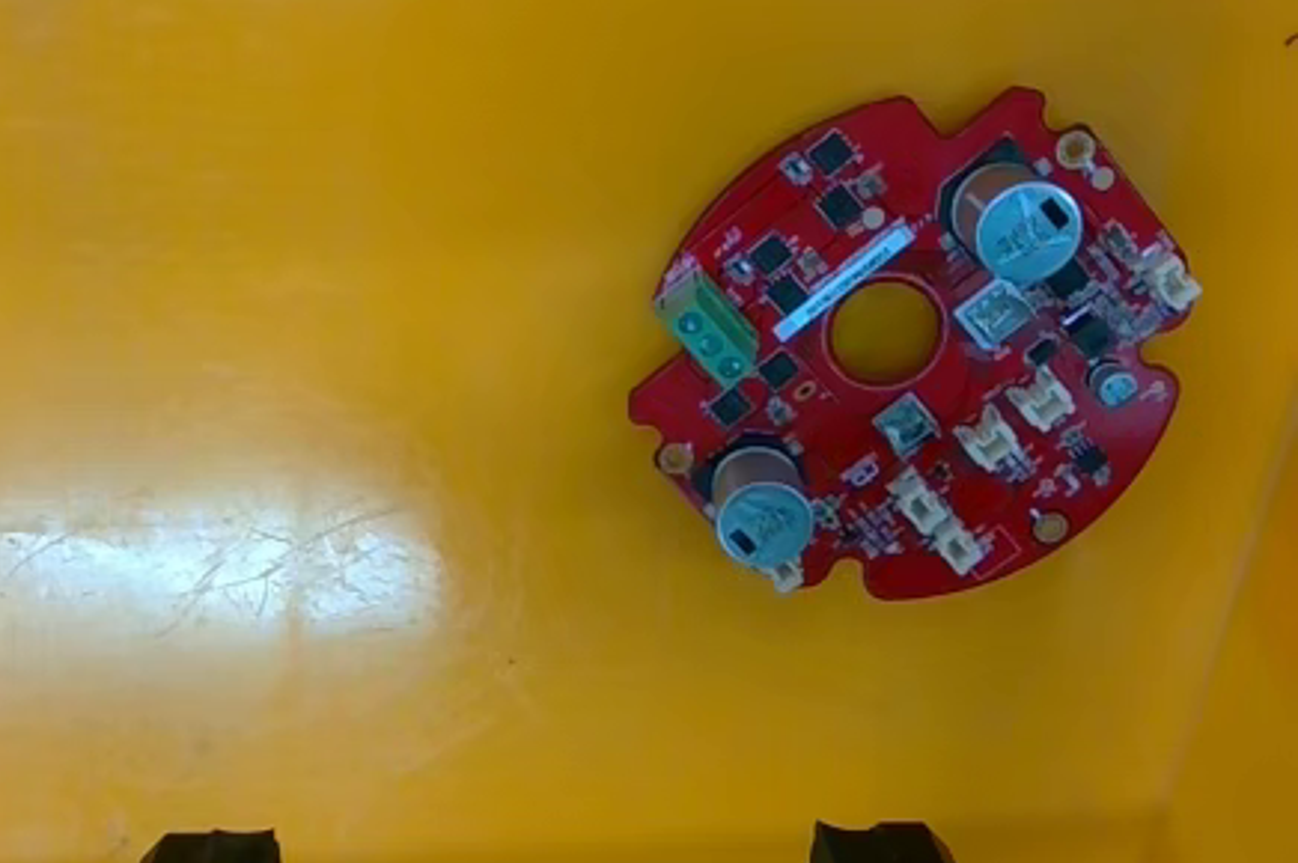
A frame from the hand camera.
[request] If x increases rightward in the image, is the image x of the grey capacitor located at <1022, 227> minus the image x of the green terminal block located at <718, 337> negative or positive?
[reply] positive
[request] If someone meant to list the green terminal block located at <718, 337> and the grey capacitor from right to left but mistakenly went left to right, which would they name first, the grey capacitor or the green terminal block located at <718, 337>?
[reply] the green terminal block
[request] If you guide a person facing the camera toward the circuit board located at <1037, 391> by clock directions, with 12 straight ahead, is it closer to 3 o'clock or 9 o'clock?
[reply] 9 o'clock
